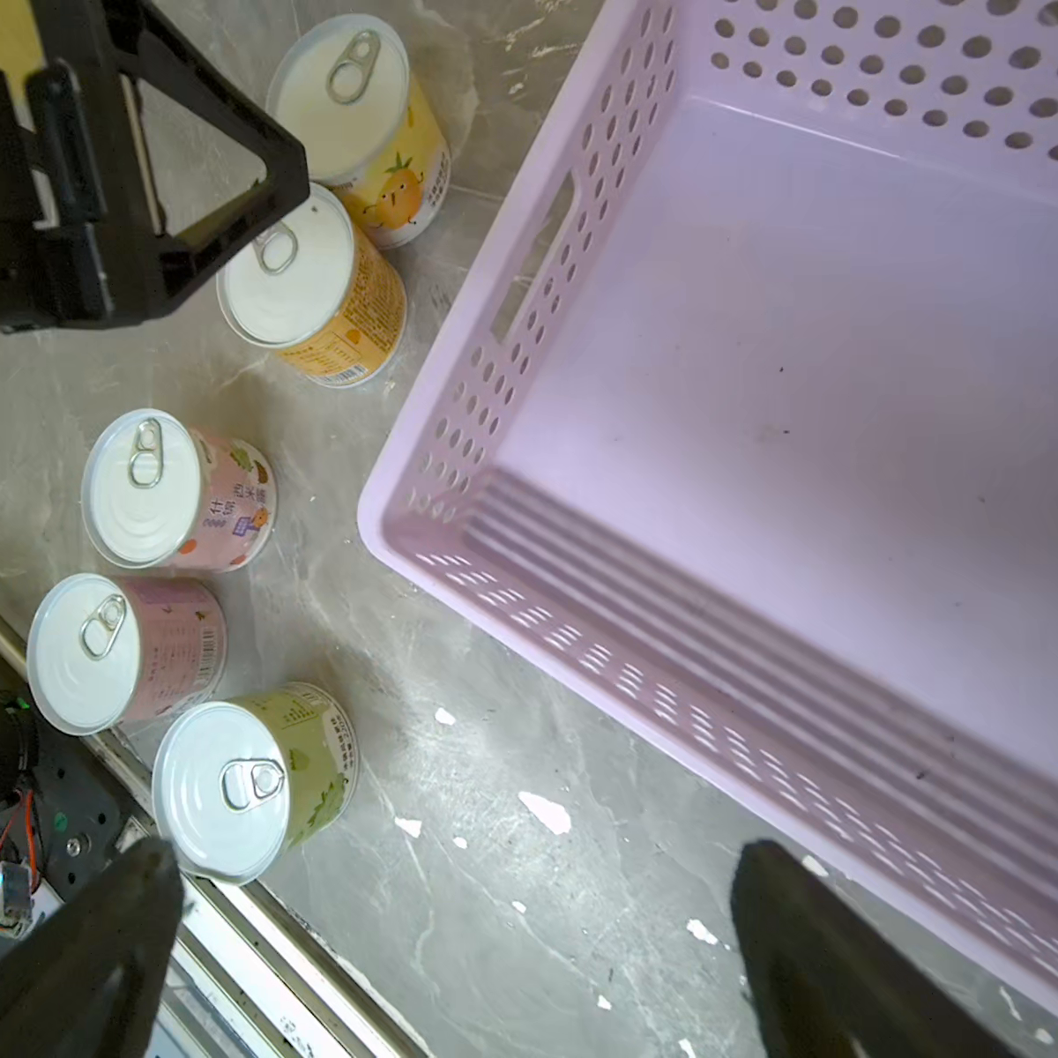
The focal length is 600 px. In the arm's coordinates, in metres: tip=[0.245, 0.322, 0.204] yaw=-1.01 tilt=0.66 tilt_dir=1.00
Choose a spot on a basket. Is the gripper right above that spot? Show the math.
Basket: at (841, 472)
Going straight down, the gripper lands at: (577, 702)
Offset right in the image: about 0.112 m
Offset up in the image: about 0.096 m
Image right, in the arm's axes = (cos(yaw), sin(yaw)) = (cos(-1.01), sin(-1.01)) = (0.532, -0.847)
Image up, in the arm's axes = (-sin(yaw), cos(yaw)) = (0.847, 0.532)
Move = offset right * image right + offset up * image up = 0.112 * (0.532, -0.847) + 0.096 * (0.847, 0.532) = (0.141, -0.044) m
Goal = tip + move = (0.245, 0.322) + (0.141, -0.044) = (0.386, 0.278) m
Distance to move = sqrt(0.141^2 + (-0.044)^2) = 0.148 m
Lined up (within 0.02 m)? 0.148 >= 0.02, so no
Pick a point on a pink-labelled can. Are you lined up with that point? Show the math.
Pink-labelled can: at (130, 637)
Going straight down, the gripper lands at: (577, 702)
Offset right in the image: about -0.209 m
Offset up in the image: about 0.026 m
Image right, in the arm's axes = (cos(yaw), sin(yaw)) = (cos(-1.01), sin(-1.01)) = (0.532, -0.847)
Image up, in the arm's axes = (-sin(yaw), cos(yaw)) = (0.847, 0.532)
Move = offset right * image right + offset up * image up = -0.209 * (0.532, -0.847) + 0.026 * (0.847, 0.532) = (-0.089, 0.191) m
Goal = tip + move = (0.245, 0.322) + (-0.089, 0.191) = (0.156, 0.513) m
Distance to move = sqrt((-0.089)^2 + 0.191^2) = 0.211 m
Lined up (within 0.02 m)? 0.211 >= 0.02, so no
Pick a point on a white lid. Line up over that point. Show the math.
White lid: at (83, 689)
Going straight down, the gripper lands at: (577, 702)
Offset right in the image: about -0.235 m
Offset up in the image: about 0.001 m
Image right, in the arm's axes = (cos(yaw), sin(yaw)) = (cos(-1.01), sin(-1.01)) = (0.532, -0.847)
Image up, in the arm's axes = (-sin(yaw), cos(yaw)) = (0.847, 0.532)
Move = offset right * image right + offset up * image up = -0.235 * (0.532, -0.847) + 0.001 * (0.847, 0.532) = (-0.124, 0.200) m
Goal = tip + move = (0.245, 0.322) + (-0.124, 0.200) = (0.121, 0.522) m
Distance to move = sqrt((-0.124)^2 + 0.200^2) = 0.235 m
Lined up before moving (within 0.02 m)? 0.235 >= 0.02, so no
